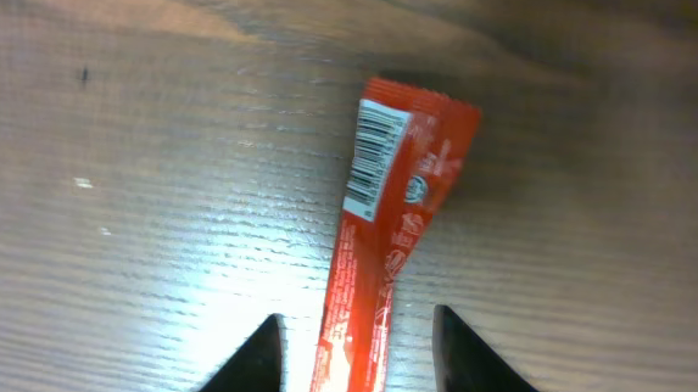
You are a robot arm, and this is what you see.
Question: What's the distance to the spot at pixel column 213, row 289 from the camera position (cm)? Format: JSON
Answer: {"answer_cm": 13.6}

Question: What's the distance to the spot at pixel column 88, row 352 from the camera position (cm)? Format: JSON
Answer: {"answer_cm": 14.1}

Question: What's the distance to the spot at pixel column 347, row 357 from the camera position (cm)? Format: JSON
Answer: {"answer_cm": 12.1}

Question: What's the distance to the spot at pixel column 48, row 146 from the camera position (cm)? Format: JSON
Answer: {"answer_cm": 13.1}

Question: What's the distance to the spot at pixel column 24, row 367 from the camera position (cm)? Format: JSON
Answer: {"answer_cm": 14.2}

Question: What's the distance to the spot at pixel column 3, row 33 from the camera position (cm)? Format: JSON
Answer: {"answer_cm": 12.7}

